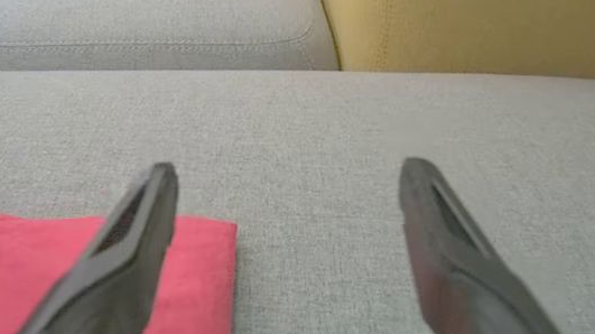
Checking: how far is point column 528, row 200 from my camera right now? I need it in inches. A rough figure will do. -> 12 inches
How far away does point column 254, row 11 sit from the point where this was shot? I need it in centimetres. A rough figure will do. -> 64 centimetres
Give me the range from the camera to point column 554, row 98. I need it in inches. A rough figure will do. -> 17 inches
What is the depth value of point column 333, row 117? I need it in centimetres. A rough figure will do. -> 37 centimetres
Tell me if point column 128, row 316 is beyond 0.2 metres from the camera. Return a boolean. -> False
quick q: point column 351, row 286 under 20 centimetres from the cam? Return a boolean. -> False
